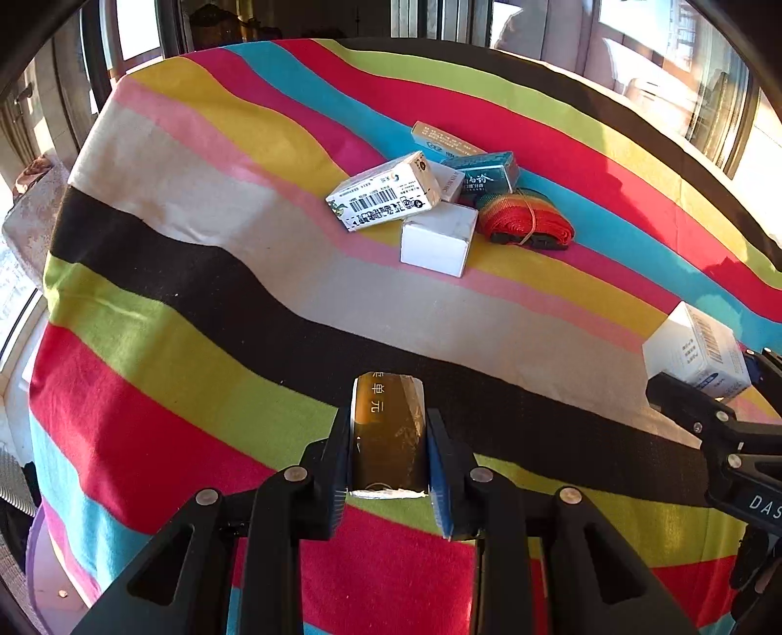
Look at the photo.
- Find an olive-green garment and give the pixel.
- I can't answer that: there isn't an olive-green garment in the photo.
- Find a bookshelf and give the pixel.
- I don't see a bookshelf.
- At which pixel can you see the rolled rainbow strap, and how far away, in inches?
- x=526, y=220, 7.6 inches
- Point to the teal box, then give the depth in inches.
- x=484, y=171, 7.5 inches
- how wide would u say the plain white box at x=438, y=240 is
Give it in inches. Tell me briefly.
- My estimate is 1.7 inches.
